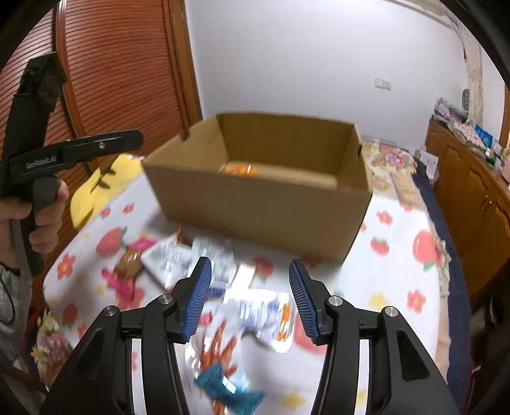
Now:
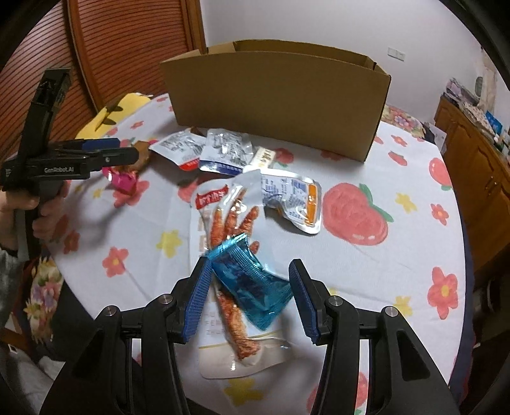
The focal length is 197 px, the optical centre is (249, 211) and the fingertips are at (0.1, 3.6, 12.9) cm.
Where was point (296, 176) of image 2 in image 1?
[272, 297]
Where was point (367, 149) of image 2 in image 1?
[347, 250]
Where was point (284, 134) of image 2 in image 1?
[264, 241]
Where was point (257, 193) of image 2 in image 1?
[236, 325]
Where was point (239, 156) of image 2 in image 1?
[222, 275]
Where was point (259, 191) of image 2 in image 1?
[237, 323]
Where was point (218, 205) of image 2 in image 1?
[205, 332]
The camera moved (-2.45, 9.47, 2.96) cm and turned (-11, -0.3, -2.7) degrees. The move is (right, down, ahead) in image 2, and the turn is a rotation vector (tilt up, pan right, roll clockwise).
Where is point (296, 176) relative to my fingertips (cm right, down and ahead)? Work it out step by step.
Same point in image 1: (272, 297)
Lens distortion: too large to triangulate
Estimated depth ≈ 19.5 cm
Right of the camera ≈ 4.8 cm
Down from the camera ≈ -3.5 cm
Offset = (right, down, depth) - fingertips = (4.8, -3.5, 19.5) - (0.1, 3.6, 12.9) = (4.7, -7.1, 6.6) cm
Between the fingers? no
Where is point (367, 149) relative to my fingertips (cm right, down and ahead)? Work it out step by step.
Same point in image 1: (347, 250)
Lens distortion: too large to triangulate
Estimated depth ≈ 20.4 cm
Right of the camera ≈ 14.6 cm
Down from the camera ≈ -7.7 cm
Offset = (right, down, depth) - fingertips = (14.6, -7.7, 20.4) - (0.1, 3.6, 12.9) = (14.5, -11.3, 7.5) cm
Between the fingers? no
